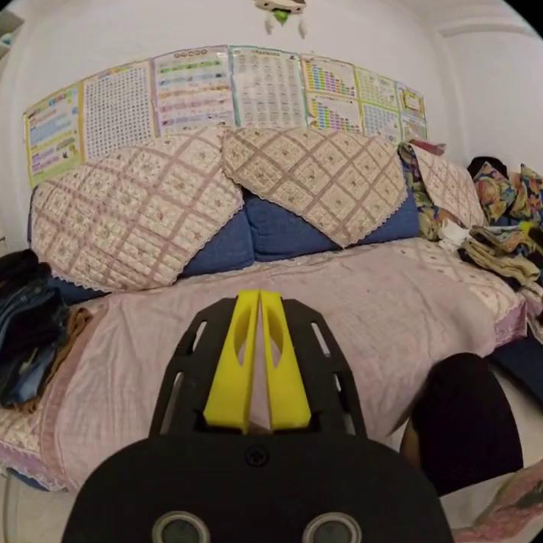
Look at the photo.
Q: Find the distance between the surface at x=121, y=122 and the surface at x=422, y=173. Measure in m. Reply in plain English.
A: approx 2.44 meters
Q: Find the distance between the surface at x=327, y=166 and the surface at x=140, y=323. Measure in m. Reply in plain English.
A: approx 1.29 meters
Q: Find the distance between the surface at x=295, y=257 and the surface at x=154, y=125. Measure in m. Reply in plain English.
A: approx 1.45 meters
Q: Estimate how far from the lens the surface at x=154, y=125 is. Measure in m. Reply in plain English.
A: The surface at x=154, y=125 sits about 1.26 meters away.
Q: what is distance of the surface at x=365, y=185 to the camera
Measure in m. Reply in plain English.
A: 1.27 meters from the camera.
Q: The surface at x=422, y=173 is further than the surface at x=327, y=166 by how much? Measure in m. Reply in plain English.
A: Estimated 0.26 meters.
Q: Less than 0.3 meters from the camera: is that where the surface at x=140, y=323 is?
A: No.
